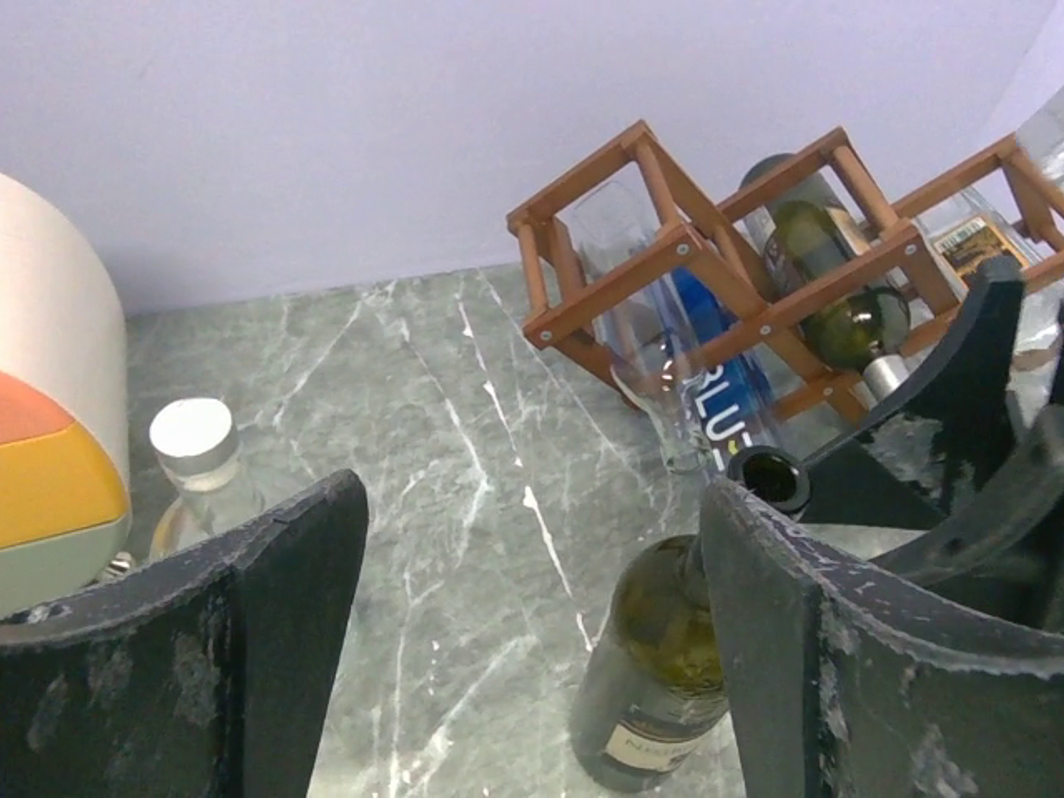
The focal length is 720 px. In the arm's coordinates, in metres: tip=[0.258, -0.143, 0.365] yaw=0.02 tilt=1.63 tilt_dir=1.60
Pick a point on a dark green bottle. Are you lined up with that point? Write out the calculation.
Dark green bottle: pixel (649, 702)
Where the gripper would land if lowered vertically: below the image
Error right in the image: about 0.071 m
Error up in the image: about 0.032 m
Image right, in the arm's axes = (cos(yaw), sin(yaw)) = (cos(0.02), sin(0.02)) = (1.000, 0.020)
Image up, in the arm's axes = (-sin(yaw), cos(yaw)) = (-0.020, 1.000)
Move = error right * image right + error up * image up = 0.071 * (1.000, 0.020) + 0.032 * (-0.020, 1.000) = (0.070, 0.033) m
Goal = tip + move = (0.258, -0.143) + (0.070, 0.033) = (0.328, -0.110) m
Length of the move = sqrt(0.070^2 + 0.033^2) = 0.077 m
Lined up (within 0.02 m)? 0.077 >= 0.02, so no
